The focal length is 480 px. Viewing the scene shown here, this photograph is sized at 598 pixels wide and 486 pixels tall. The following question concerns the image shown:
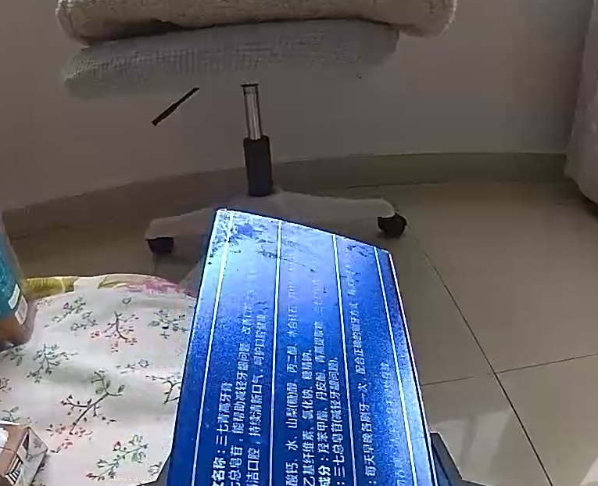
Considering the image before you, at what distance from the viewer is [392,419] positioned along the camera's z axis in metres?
0.10

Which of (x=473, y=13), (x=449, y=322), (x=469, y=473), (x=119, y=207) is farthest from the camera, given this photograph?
(x=119, y=207)

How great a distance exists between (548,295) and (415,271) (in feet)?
0.92

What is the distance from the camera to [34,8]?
3.351 feet

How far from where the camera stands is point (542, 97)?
1271mm

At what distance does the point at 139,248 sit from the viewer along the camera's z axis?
3.768ft

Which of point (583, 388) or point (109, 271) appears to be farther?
point (109, 271)

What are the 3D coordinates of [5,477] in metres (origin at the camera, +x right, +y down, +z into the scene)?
(-0.213, 0.156, 0.266)

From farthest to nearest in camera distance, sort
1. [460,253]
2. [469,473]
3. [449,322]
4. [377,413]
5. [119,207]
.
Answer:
[119,207] > [460,253] > [449,322] > [469,473] > [377,413]

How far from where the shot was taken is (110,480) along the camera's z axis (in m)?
0.30

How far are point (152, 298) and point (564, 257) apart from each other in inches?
36.07

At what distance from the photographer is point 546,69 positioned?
1.23 m

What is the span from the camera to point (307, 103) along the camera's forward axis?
1256 mm

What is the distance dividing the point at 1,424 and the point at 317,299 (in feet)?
1.03

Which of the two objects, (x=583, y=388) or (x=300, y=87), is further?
(x=300, y=87)

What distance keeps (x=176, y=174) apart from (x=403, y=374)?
126.8 cm

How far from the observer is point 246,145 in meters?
0.90

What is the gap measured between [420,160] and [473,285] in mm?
525

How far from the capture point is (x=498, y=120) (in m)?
1.31

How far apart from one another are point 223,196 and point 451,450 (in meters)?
0.95

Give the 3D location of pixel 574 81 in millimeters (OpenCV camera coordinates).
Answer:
(820, -527, 1245)

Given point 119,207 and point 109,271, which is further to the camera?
point 119,207

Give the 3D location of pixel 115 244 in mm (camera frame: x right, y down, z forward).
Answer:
(-468, -8, 1176)
